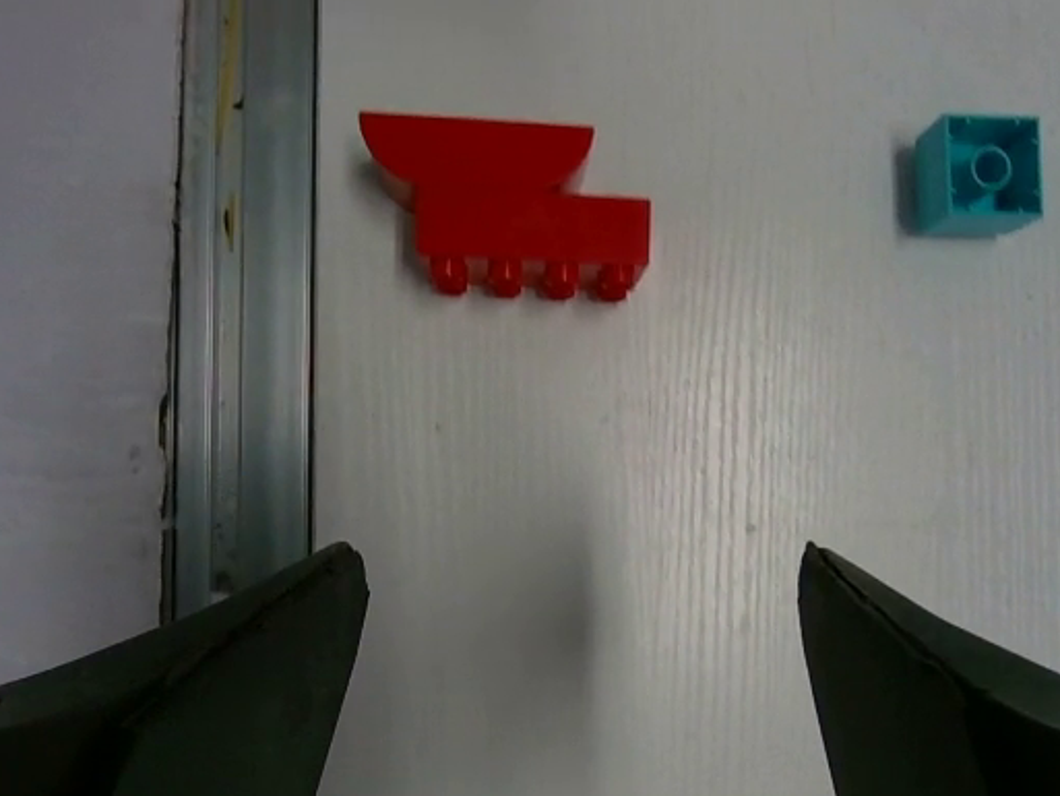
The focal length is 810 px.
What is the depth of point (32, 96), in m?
0.23
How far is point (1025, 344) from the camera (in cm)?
27.0
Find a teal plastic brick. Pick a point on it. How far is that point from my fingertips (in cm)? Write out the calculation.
Where the fingertips would meet: pixel (579, 565), depth ≈ 14.9 cm
Teal plastic brick: pixel (978, 162), depth ≈ 25.4 cm
Ahead = object depth − fingertip depth = 25.4 − 14.9 = 10.5 cm
Right of the fingertips ≈ 12.1 cm
Down from the fingertips ≈ -11.5 cm
Distance = √(ahead² + right² + down²) = √(10.5² + 12.1² + (-11.5)²) = 19.7 cm
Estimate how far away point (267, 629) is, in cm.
10.8
